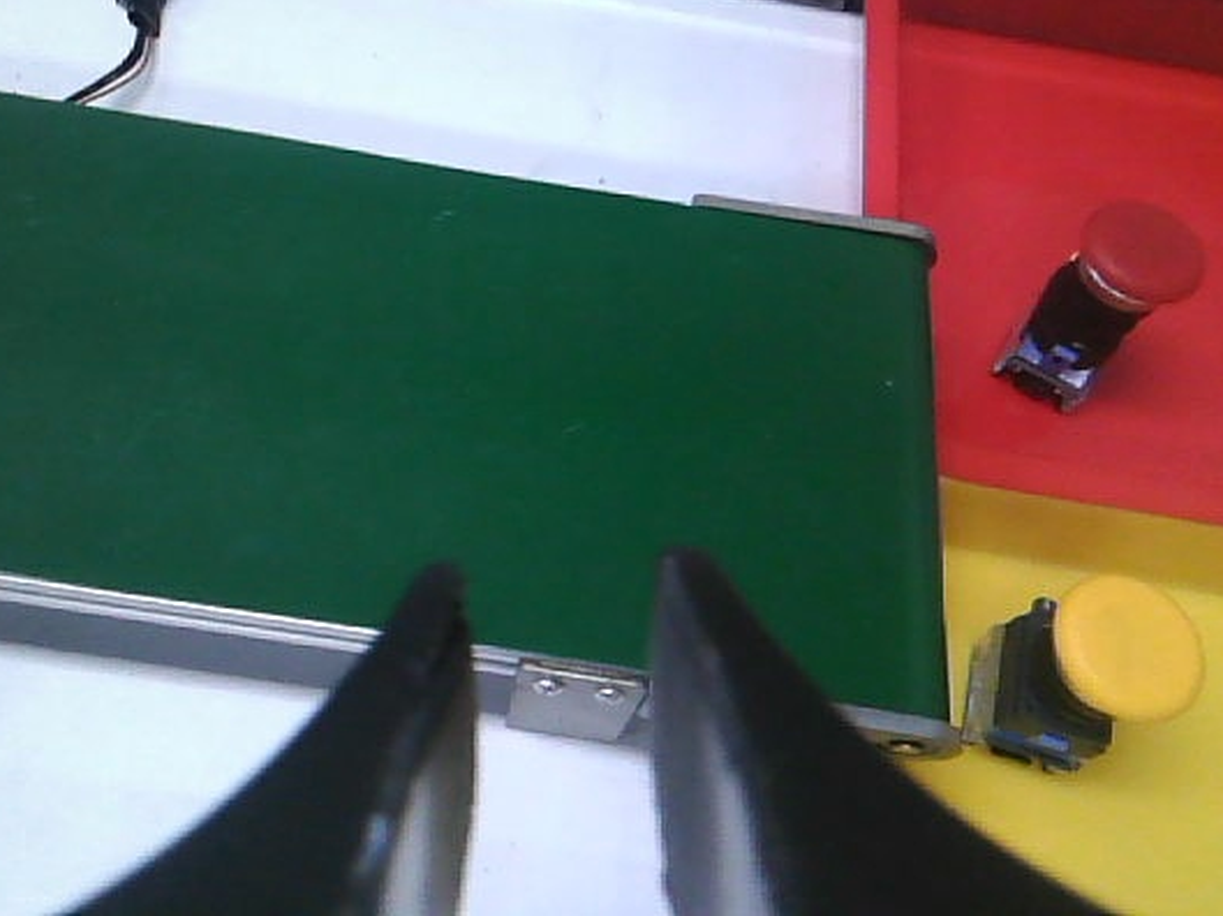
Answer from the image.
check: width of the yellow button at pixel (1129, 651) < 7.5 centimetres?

yes

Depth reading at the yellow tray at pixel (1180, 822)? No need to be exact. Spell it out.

thirty-four centimetres

